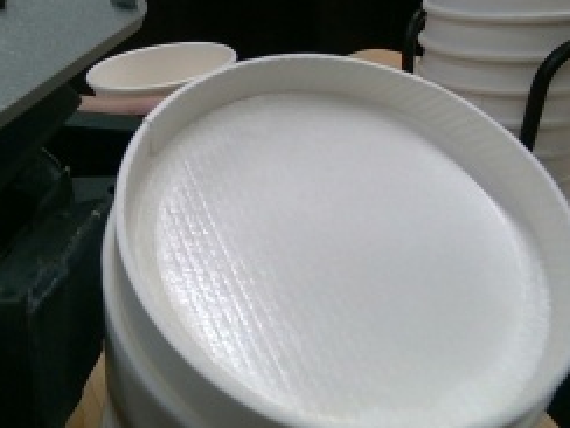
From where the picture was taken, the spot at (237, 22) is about 51.1 inches away.
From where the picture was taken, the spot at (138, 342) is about 2.3 inches away.
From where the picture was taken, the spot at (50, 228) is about 3.0 inches away.
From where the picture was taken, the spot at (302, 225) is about 2.9 inches away.
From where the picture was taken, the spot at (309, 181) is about 3.1 inches away.
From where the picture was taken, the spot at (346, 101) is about 3.5 inches away.
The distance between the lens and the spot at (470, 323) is 2.7 inches.
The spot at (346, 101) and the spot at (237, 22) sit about 51.5 inches from each other.
